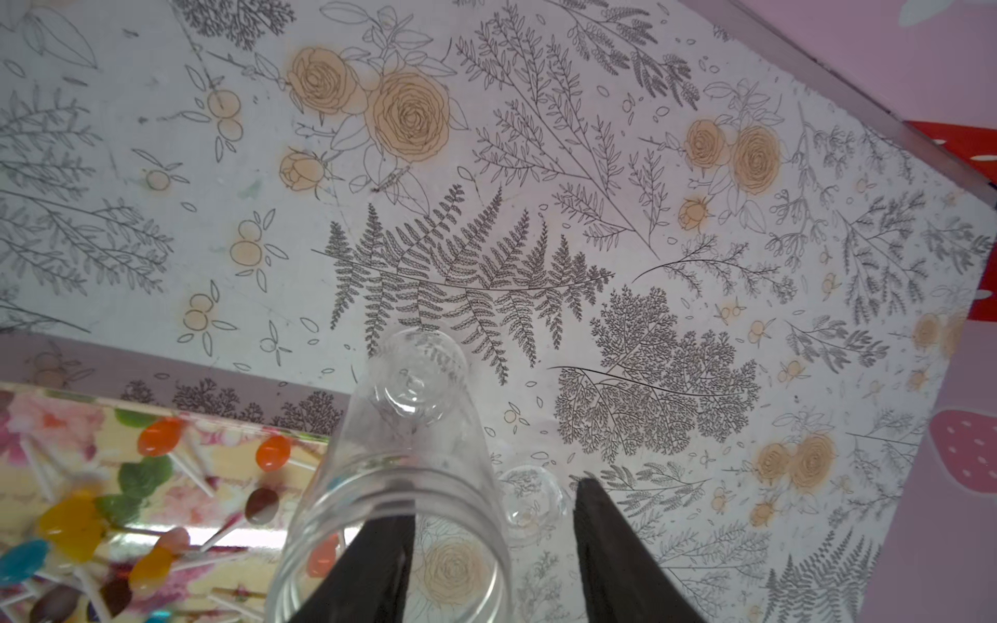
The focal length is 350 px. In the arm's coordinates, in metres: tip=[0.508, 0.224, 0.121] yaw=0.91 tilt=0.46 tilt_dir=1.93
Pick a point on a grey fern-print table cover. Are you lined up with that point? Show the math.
Grey fern-print table cover: pixel (552, 180)
Spot straight below the gripper: (448, 390)
Gap right in the picture: about 0.057 m
Gap up in the picture: about 0.109 m
Picture right, in the arm's axes = (cos(yaw), sin(yaw)) = (cos(0.91), sin(0.91)) = (0.614, 0.790)
Picture up, in the arm's axes = (-sin(yaw), cos(yaw)) = (-0.790, 0.614)
Move = gap right * picture right + gap up * picture up = 0.057 * (0.614, 0.790) + 0.109 * (-0.790, 0.614) = (-0.051, 0.112) m
Target = tip + move = (0.508, 0.224) + (-0.051, 0.112) = (0.457, 0.336) m
Length of the move = sqrt((-0.051)^2 + 0.112^2) = 0.123 m
Lined up (within 0.02 m)? 0.123 >= 0.02, so no
